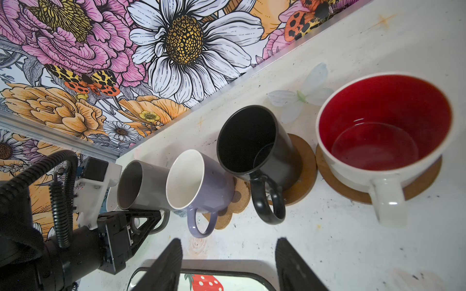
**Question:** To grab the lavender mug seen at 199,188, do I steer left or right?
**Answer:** Left, that's it.

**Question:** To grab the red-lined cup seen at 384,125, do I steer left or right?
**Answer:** Right, that's it.

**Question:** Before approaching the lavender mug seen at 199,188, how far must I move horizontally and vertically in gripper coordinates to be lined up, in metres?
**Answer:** You'd move 0.037 m left and 0.053 m down.

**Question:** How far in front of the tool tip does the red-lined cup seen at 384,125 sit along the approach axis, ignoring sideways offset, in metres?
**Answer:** 0.110 m forward.

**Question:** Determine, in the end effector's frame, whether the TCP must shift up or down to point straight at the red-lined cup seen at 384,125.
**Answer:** Move the gripper up.

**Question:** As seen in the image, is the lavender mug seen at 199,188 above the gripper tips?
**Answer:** Yes.

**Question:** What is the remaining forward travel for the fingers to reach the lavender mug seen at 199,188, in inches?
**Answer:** Around 4.7 in forward.

